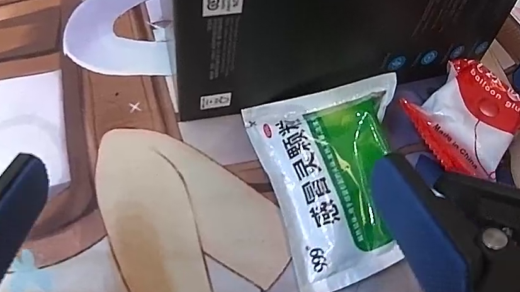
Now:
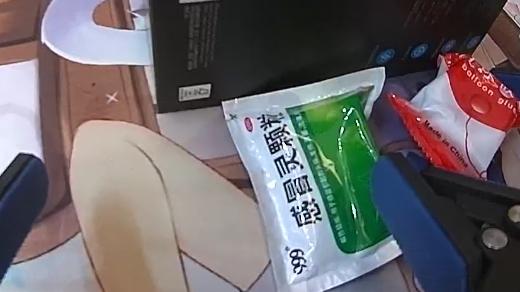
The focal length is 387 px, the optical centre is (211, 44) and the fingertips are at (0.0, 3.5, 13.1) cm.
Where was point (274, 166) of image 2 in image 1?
[293, 170]
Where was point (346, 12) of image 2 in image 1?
[359, 22]
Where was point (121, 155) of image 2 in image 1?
[145, 162]
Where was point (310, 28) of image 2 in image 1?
[324, 38]
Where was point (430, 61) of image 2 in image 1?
[440, 67]
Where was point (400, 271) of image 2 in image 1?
[410, 270]
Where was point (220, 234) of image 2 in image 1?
[242, 236]
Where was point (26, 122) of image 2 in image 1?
[50, 131]
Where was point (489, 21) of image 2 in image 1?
[496, 26]
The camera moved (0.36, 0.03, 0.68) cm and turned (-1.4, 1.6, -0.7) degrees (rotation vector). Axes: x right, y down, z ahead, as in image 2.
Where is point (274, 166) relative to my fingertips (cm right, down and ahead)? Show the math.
Match in image 1: (293, 170)
Lens distortion: small
Without the rotation = (293, 170) rotated by (1.4, -1.6, 0.7) degrees = (280, 160)
Disparity in x = 280 - 274 = 6 px, too small to triangulate
Estimated depth: about 13.9 cm
Right of the camera: about 2.4 cm
Down from the camera: about 4.6 cm
Offset = (right, down, depth) - fingertips = (2.4, 4.6, 13.9) - (0.0, 3.5, 13.1) = (2.4, 1.1, 0.8) cm
If I closed now, would that point be between the fingertips? maybe
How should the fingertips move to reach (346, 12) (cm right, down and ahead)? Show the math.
Match in image 1: (359, 22)
Lens distortion: small
Without the rotation = (359, 22) rotated by (1.4, -1.6, 0.7) degrees = (347, 15)
Disparity in y = 15 - 12 = 3 px, too small to triangulate
Estimated depth: about 13.5 cm
Right of the camera: about 4.9 cm
Down from the camera: about -1.1 cm
Offset = (right, down, depth) - fingertips = (4.9, -1.1, 13.5) - (0.0, 3.5, 13.1) = (4.9, -4.6, 0.4) cm
If I closed now, would that point be between the fingertips? no
